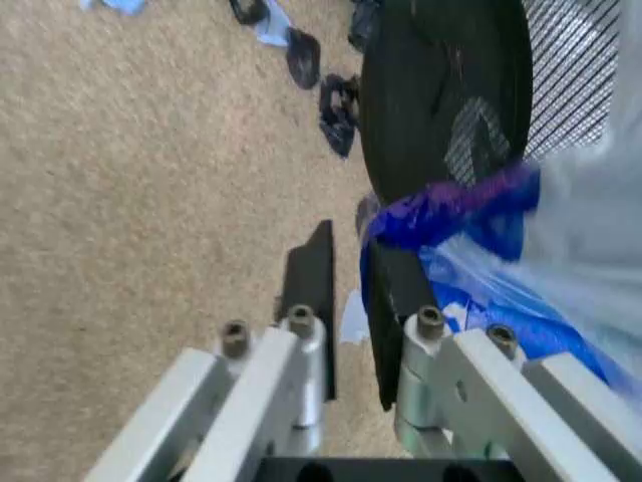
(1) Quick one: depth of point x=312, y=171? Roughly is fine. Write numbers in words.
Solution: forty-two centimetres
(2) Say which is nearer to the lens: point x=57, y=36 or point x=196, y=95.
Solution: point x=57, y=36
(3) How far into the scene is point x=202, y=91, counting from the camera? Roughly is fine. Write numbers in words.
Solution: thirty-four centimetres
(4) Say the depth of point x=44, y=193. Roughly is fine. Write numbers in words.
Solution: twenty-six centimetres
(5) how far is point x=312, y=171 from point x=202, y=91 in real life
Roughly is fine. Write numbers in words.
Solution: fifteen centimetres
(6) How far is point x=54, y=291 from where the picture was taken? Roughly is fine. Write numbers in words.
Solution: twenty-six centimetres
